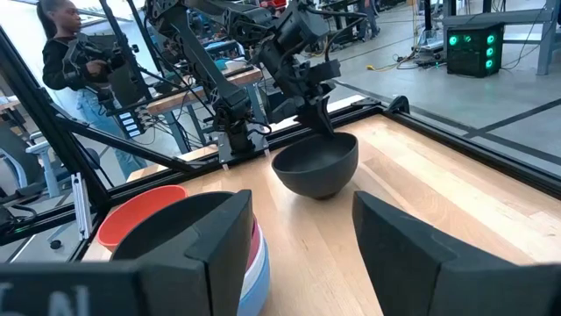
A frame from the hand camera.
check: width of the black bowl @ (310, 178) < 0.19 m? Yep
